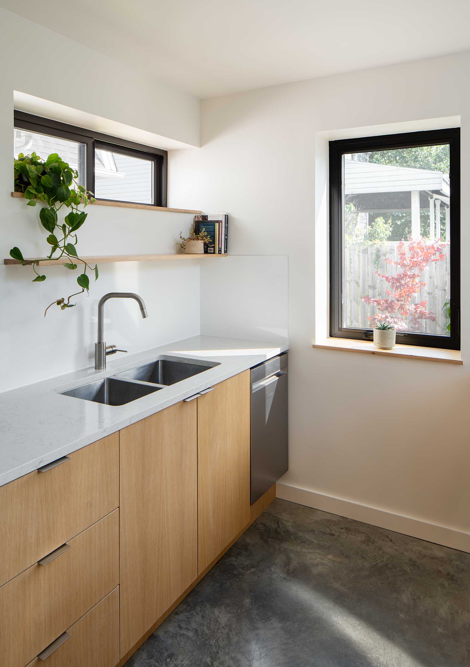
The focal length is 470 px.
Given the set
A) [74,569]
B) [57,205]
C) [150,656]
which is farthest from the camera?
[57,205]

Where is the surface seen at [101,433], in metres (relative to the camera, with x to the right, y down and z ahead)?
(-0.42, 0.31, 1.48)

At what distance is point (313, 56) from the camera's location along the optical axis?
2307 mm

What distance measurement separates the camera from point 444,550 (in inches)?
95.7

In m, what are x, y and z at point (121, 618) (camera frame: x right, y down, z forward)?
(-0.39, 0.99, 1.62)

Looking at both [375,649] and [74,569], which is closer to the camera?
[74,569]

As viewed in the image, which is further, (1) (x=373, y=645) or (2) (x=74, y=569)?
(1) (x=373, y=645)

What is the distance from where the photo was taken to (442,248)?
256 cm

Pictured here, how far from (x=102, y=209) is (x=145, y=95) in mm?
721

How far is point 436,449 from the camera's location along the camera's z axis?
247cm

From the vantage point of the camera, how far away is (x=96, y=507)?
1480 mm

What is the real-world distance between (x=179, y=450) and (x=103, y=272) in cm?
103

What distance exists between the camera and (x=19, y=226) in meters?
1.92

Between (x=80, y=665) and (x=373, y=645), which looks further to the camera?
(x=373, y=645)

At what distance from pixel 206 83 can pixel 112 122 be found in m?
0.66

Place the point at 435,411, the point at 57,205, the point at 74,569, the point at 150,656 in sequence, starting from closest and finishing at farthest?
the point at 74,569
the point at 150,656
the point at 57,205
the point at 435,411

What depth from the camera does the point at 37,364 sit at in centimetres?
205

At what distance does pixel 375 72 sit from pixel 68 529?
8.29ft

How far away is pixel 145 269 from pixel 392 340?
1.44m

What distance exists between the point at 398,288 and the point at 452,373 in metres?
0.58

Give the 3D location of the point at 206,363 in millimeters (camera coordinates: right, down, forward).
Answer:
(-144, 155, 2420)

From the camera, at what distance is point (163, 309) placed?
111 inches

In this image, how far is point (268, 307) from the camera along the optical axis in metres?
2.89
